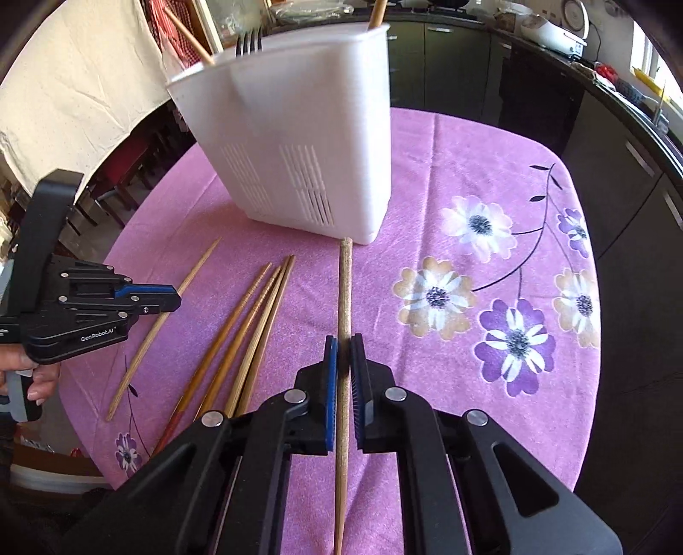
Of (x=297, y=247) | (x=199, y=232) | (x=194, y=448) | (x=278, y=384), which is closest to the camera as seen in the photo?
(x=194, y=448)

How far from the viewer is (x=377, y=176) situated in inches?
5.98

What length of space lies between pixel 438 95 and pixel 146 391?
1.853 meters

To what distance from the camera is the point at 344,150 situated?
0.130m

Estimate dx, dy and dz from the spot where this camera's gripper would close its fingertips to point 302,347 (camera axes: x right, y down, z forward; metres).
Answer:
(-0.027, 0.009, 0.048)

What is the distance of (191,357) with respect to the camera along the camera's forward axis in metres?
0.185

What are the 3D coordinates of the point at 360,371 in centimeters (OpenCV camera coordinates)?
(0.8, 3.2, 8.9)

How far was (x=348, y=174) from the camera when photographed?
147 millimetres

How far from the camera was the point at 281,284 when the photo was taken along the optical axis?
20.2 cm

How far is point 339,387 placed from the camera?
112 mm

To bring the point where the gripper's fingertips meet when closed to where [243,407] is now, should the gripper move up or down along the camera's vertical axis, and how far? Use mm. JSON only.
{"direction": "down", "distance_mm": 51}

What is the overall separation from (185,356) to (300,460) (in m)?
0.124

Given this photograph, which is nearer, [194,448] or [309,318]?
[194,448]

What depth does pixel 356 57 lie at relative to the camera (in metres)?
0.079

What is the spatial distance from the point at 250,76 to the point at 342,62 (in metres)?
0.051

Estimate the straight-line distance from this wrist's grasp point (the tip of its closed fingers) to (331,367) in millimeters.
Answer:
36

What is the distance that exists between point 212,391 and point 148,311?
77mm

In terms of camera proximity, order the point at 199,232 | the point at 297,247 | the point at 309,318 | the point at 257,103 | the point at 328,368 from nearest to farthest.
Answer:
the point at 328,368 → the point at 257,103 → the point at 309,318 → the point at 297,247 → the point at 199,232

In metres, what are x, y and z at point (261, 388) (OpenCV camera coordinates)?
(-0.054, 0.074, 0.166)

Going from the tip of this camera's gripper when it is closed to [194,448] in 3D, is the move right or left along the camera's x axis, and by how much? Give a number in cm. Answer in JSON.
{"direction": "left", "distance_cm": 4.0}

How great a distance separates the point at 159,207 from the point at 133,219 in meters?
0.059

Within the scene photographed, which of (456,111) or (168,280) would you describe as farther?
(456,111)

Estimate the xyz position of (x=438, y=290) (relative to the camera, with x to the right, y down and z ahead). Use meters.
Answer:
(0.072, 0.006, 0.181)

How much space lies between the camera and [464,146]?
258mm

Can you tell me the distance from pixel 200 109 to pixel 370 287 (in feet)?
0.574

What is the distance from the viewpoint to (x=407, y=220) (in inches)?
8.46

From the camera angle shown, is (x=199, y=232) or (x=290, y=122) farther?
(x=199, y=232)
